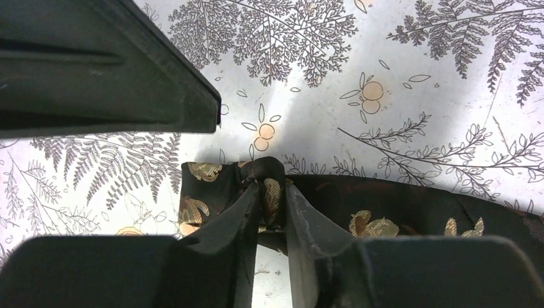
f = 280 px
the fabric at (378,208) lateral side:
right
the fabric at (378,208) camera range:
129 mm
